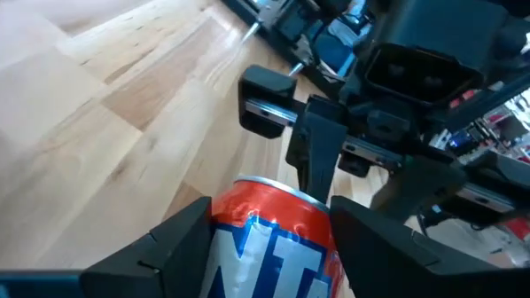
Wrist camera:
<question>Is the can @ 275,269 inside 1 centimetre of the manipulator's finger tips? Return a boolean.</question>
<answer>false</answer>
